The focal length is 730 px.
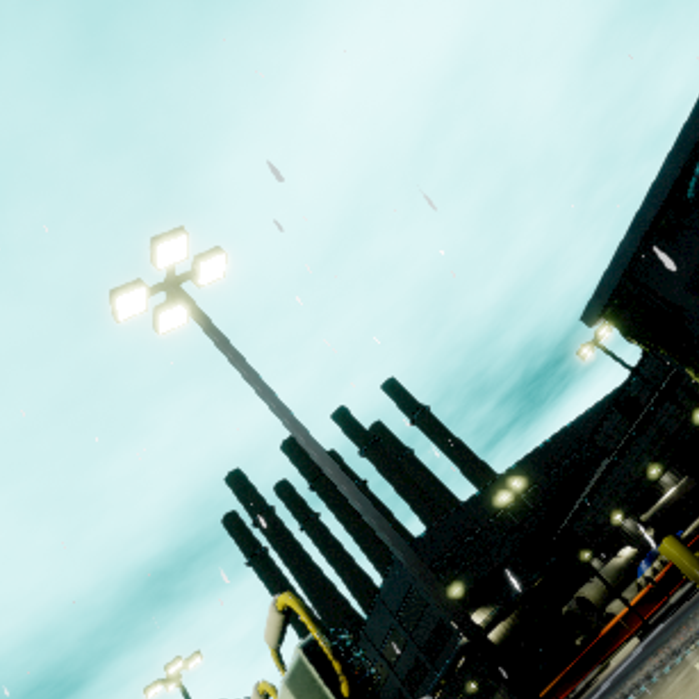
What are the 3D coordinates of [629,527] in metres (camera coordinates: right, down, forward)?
(19.04, 11.80, 56.41)

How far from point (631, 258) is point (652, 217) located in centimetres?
231

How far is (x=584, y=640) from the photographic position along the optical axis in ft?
179

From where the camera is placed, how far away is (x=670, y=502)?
4869 cm

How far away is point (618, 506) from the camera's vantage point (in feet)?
185

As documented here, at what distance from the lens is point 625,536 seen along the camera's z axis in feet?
187

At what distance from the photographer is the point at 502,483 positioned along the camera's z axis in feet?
233

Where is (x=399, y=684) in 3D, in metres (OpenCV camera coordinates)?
(3.82, 30.51, 74.14)

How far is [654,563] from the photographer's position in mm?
48144

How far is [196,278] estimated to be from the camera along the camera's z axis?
14.0 m

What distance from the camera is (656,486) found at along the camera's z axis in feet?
173

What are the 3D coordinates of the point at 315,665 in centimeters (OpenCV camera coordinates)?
(-12, 87, 219)

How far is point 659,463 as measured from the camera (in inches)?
2038
